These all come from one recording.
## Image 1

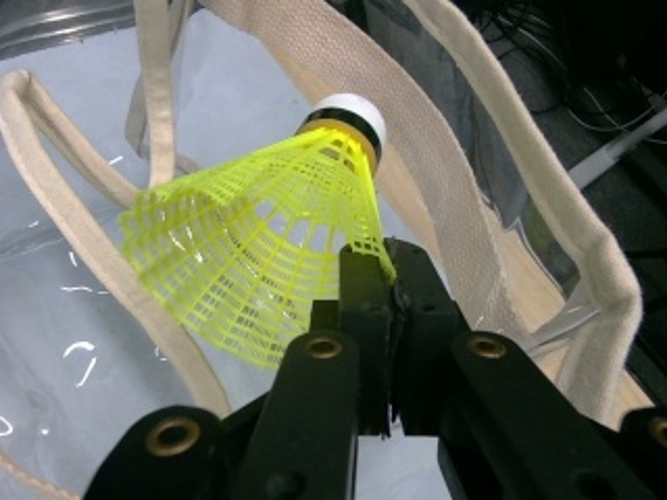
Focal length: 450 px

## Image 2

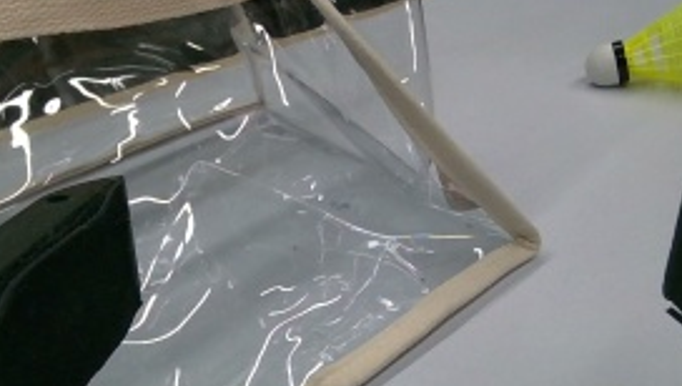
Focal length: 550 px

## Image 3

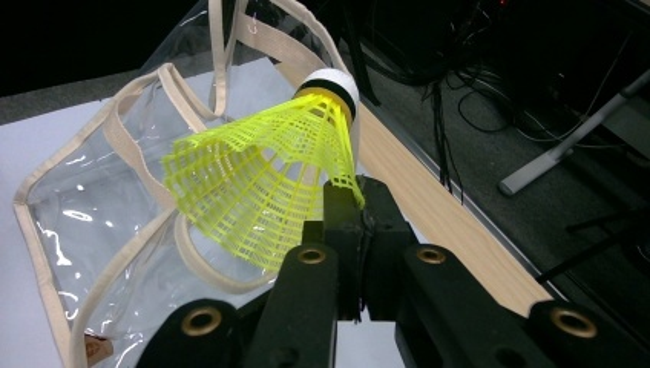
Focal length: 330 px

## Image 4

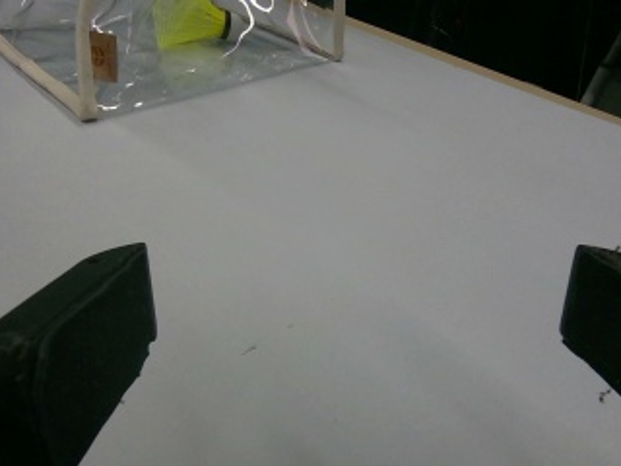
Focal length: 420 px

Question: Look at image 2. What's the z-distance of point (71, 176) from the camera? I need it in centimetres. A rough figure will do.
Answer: 34 centimeters

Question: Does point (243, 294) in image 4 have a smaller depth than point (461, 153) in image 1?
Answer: no

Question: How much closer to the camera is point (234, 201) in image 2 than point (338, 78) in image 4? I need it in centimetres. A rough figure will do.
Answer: 10 centimeters

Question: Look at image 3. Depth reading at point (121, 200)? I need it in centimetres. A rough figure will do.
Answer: 36 centimeters

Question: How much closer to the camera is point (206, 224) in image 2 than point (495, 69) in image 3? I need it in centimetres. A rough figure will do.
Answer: 151 centimeters

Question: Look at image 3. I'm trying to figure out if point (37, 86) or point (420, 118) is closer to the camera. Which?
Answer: point (37, 86)

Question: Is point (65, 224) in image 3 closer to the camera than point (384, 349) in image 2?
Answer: no

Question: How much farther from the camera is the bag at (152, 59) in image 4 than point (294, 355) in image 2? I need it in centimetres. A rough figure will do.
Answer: 18 centimeters

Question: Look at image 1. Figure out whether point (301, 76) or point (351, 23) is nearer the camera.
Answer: point (351, 23)

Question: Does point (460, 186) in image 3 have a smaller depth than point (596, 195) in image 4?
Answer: no

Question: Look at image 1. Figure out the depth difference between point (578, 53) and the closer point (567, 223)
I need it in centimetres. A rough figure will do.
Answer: 138 centimeters

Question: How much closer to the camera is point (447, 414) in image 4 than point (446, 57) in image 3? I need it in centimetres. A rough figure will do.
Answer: 143 centimeters

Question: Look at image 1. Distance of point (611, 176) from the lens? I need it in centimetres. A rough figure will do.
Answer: 140 centimeters

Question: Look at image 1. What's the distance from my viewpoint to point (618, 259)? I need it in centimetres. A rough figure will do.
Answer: 9 centimeters

